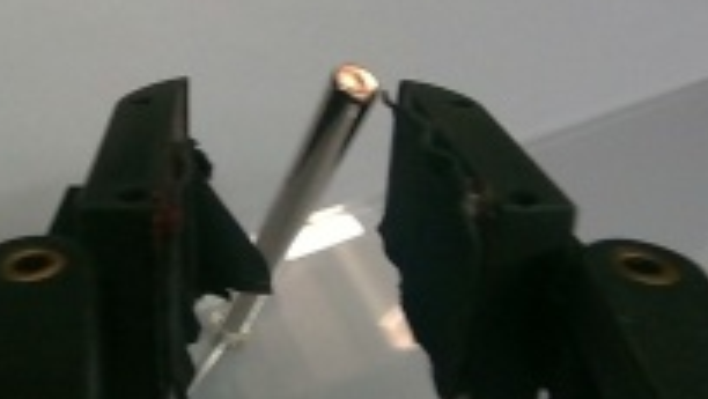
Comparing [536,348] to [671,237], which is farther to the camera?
[671,237]

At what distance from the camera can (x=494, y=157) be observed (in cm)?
8.7

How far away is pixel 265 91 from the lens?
0.18 meters

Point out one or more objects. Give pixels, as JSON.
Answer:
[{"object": "upright metal pin", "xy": [310, 164]}]

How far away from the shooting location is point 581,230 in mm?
195

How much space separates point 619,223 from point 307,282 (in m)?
0.09

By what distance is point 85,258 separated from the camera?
0.221 feet

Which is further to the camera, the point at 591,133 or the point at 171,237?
the point at 591,133

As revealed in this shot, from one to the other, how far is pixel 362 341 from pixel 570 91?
4.33 inches

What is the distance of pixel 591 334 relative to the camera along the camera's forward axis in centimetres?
7.1

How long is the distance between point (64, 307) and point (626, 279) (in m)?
0.05

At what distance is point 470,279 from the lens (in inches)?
3.20

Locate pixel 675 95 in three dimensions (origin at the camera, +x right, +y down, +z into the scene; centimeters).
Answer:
(9.5, -3.2, 24.3)

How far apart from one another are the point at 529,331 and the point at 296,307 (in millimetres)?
76

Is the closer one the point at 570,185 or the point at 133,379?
the point at 133,379

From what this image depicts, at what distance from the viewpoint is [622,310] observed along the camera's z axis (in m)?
0.07

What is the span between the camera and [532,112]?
0.21 metres

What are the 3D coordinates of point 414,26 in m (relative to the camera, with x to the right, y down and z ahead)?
(0.017, -0.050, 0.217)
